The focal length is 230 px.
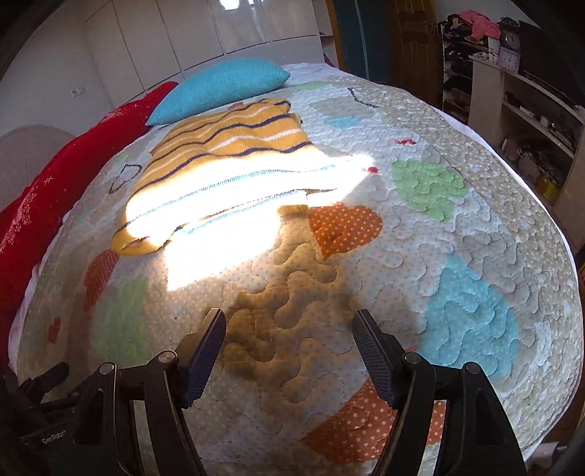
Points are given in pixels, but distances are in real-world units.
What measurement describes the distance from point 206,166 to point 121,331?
0.162 metres

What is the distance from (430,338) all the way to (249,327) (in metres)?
0.111

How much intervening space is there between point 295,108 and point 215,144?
0.252 meters

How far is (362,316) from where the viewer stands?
102 millimetres

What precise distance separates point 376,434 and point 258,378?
75mm

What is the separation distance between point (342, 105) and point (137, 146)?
1.841 ft

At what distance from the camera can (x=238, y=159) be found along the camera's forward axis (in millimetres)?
167

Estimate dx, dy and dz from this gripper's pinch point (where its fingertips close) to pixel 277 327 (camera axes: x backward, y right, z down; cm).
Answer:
(-0.3, -0.8, 0.9)

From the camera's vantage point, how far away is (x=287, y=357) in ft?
0.395

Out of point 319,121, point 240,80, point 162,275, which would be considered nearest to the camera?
point 162,275

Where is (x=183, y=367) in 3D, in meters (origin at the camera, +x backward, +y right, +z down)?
(-0.067, -0.038, 0.041)

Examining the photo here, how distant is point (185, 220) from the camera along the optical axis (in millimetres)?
177

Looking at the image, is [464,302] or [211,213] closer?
[464,302]

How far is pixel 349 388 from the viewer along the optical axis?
10.2 cm

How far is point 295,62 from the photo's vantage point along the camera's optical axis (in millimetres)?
1463

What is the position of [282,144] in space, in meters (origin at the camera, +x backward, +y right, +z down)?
(-0.190, -0.006, -0.099)

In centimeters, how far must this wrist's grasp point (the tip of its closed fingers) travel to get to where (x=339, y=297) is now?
3.1

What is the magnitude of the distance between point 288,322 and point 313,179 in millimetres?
106

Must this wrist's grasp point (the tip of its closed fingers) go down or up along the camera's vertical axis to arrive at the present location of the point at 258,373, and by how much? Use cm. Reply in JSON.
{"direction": "down", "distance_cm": 3.4}

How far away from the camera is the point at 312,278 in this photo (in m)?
0.146

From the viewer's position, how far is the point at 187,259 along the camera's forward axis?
0.181 meters

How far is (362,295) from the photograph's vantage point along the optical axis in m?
0.131

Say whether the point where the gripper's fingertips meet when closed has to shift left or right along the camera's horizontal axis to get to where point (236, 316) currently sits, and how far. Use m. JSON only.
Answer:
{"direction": "left", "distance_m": 0.036}

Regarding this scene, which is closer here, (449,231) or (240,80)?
(449,231)

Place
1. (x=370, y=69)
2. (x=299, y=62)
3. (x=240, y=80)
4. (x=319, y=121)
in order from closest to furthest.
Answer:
(x=319, y=121), (x=240, y=80), (x=299, y=62), (x=370, y=69)

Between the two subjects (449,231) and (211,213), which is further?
(211,213)

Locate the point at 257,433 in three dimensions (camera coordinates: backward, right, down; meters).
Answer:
(-0.097, -0.018, 0.103)
